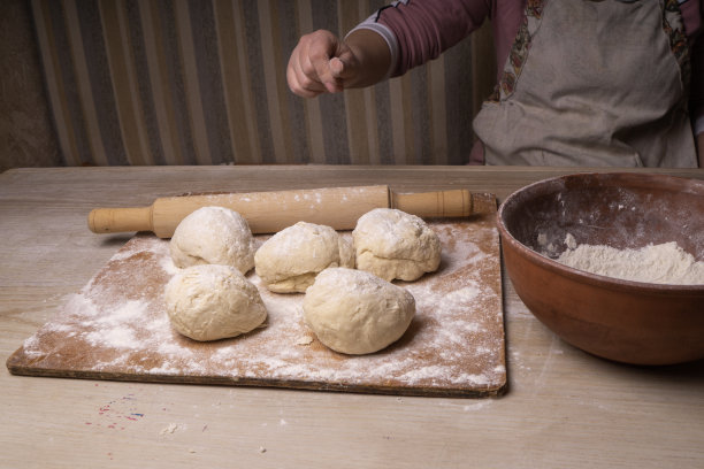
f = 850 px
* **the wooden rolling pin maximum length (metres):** 0.484
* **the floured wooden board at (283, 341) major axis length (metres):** 0.474
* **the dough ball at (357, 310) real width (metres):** 0.101
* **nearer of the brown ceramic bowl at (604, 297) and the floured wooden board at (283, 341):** brown ceramic bowl
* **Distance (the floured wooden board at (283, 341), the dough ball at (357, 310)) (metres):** 0.085
